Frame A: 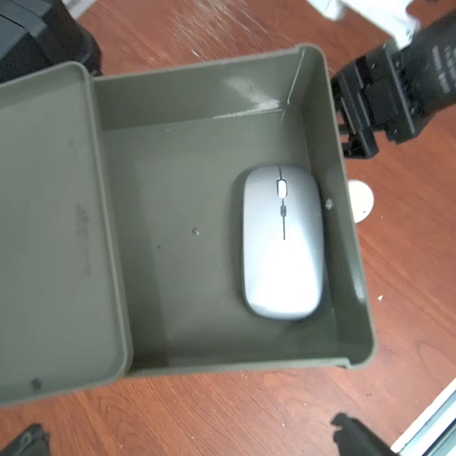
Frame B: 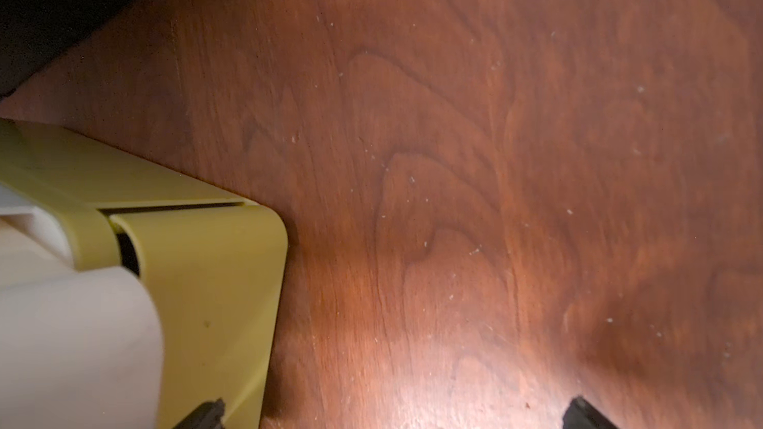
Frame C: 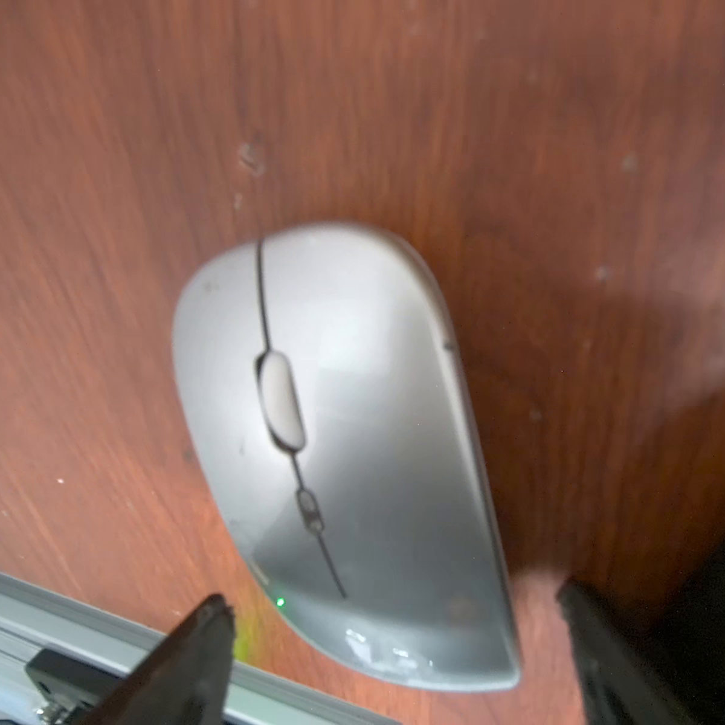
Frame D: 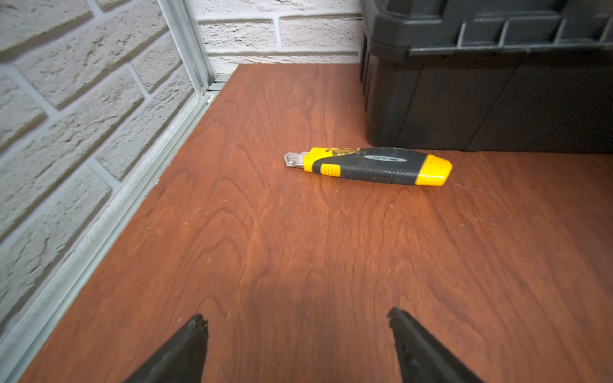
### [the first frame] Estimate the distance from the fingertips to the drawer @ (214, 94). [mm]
Around 224 millimetres

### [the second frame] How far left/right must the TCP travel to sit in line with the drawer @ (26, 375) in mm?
Left by 71 millimetres

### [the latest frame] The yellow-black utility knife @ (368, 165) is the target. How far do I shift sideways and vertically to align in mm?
Right by 63 millimetres / up by 21 millimetres

